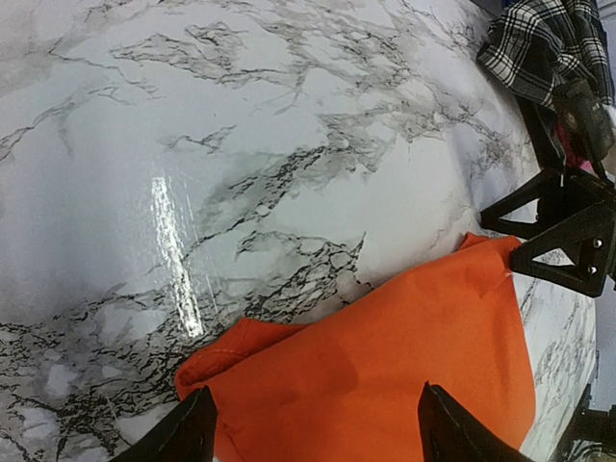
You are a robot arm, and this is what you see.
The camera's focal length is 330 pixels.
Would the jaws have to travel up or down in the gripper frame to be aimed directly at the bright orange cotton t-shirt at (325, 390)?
Move down.

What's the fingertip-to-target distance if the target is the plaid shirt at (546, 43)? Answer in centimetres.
Something like 38.3 cm.

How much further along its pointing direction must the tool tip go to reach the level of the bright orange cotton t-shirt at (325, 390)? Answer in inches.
About 1.3 in.

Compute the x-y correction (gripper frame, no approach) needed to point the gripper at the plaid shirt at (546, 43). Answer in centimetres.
Go 24.3 cm right and 17.3 cm up.

